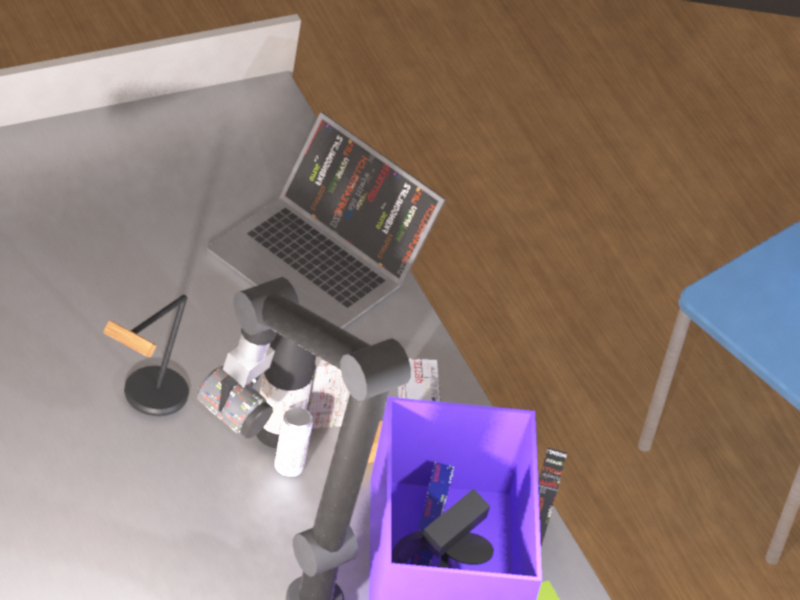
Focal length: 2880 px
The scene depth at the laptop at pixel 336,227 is 18 ft.
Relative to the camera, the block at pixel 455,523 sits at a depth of 16 ft.
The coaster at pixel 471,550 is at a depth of 16 ft.
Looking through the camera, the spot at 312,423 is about 17 ft away.
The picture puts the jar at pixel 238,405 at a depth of 16 ft.
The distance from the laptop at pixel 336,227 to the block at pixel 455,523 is 3 ft.
